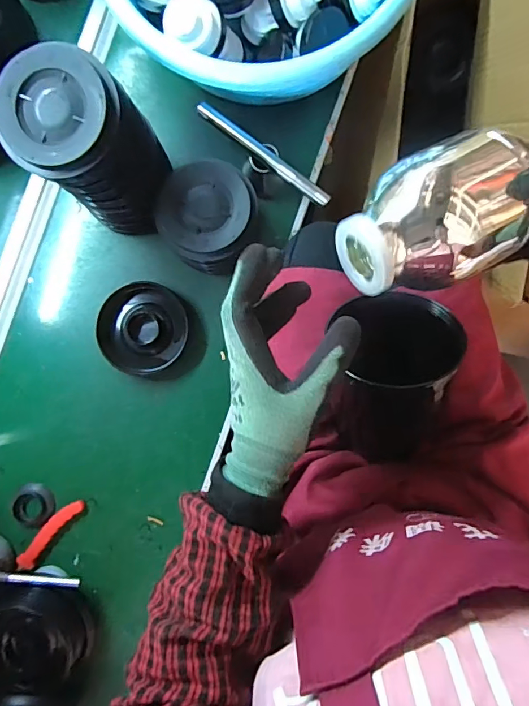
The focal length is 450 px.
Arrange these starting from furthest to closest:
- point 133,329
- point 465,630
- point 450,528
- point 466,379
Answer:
1. point 133,329
2. point 466,379
3. point 450,528
4. point 465,630

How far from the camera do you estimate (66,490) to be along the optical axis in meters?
0.62

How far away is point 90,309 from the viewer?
61.5 cm

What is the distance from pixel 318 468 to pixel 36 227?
20.11 inches

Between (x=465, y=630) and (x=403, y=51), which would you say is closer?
(x=465, y=630)

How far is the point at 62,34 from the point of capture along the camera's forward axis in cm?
63.8

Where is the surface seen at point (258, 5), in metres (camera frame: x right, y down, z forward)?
(-0.008, -0.438, 0.567)

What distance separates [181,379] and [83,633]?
34.8 cm

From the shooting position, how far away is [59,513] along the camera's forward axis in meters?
0.61

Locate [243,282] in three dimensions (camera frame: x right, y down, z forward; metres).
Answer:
(-0.015, -0.049, 0.315)

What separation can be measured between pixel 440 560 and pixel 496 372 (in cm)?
33.0

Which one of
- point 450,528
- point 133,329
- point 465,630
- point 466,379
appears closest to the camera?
point 465,630

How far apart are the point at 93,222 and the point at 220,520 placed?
480mm

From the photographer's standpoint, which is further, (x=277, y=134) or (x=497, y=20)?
(x=277, y=134)

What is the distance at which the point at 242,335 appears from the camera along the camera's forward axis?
31.3 cm

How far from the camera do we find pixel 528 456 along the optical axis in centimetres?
53.2

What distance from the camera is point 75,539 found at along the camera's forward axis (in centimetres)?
61.3

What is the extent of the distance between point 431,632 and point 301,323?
343 millimetres

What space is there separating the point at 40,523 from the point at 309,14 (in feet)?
2.44

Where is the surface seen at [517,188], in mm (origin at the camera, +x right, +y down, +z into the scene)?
(172, -111, 305)

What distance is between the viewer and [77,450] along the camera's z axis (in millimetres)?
610

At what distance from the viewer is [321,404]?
0.31 m

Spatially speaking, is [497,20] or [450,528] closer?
[450,528]
